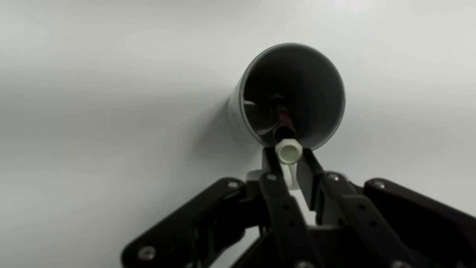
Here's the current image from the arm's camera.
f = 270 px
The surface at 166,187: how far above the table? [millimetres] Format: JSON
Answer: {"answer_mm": 0}
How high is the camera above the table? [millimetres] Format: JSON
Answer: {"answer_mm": 324}
